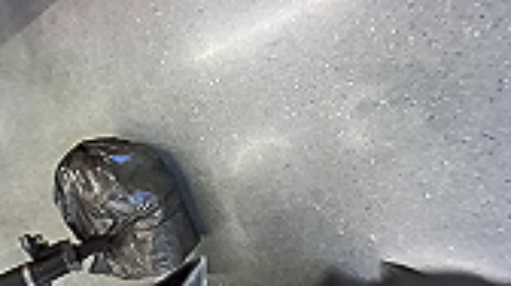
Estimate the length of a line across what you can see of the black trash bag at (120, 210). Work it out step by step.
True size ~ 25.2 cm
Edges: (76, 234), (175, 181)
Size in pixels = sqrt((175 - 76)**2 + (234 - 181)**2) = 112 px
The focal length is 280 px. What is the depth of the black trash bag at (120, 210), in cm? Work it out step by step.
Depth = focal length * true size / size in pixels = 280 * 25.2 / 112 = 63.0 cm
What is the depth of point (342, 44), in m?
0.479
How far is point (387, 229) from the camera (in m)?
0.495
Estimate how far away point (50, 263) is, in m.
0.526
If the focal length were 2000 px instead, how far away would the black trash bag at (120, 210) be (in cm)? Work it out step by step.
Depth = focal length * true size / size in pixels = 2000 * 25.2 / 112 = 450.0 cm
